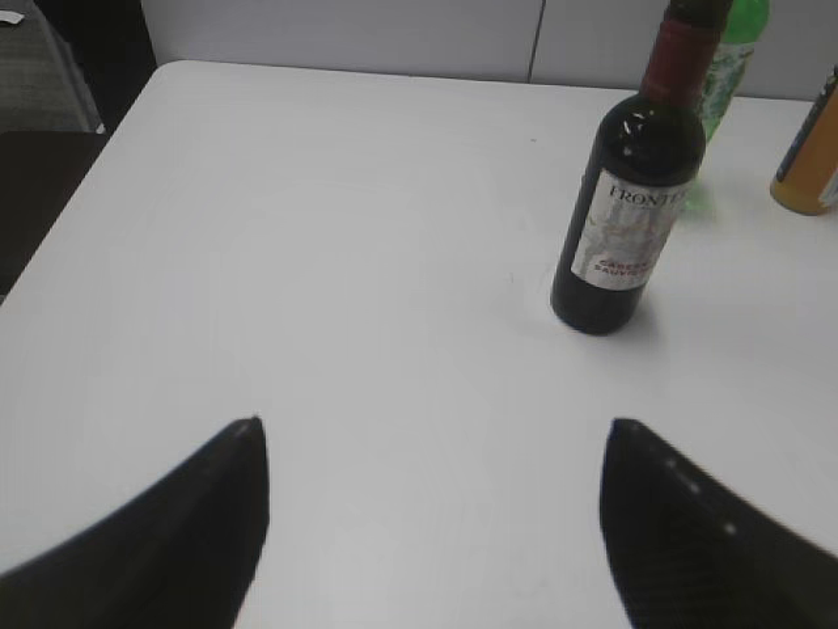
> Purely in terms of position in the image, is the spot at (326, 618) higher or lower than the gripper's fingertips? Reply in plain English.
In the image, the spot at (326, 618) appears lower than the gripper's fingertips.
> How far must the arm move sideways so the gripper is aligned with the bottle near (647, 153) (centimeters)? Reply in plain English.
12 centimeters to the right, roughly.
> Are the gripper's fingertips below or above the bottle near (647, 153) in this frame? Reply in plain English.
The gripper's fingertips appear below the bottle near (647, 153) in the frame.
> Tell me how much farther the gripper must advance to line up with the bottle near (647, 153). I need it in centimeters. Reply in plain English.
Roughly 25 centimeters ahead of the tips.
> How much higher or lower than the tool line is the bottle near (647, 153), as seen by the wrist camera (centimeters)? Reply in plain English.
Jog 2 centimeters up.
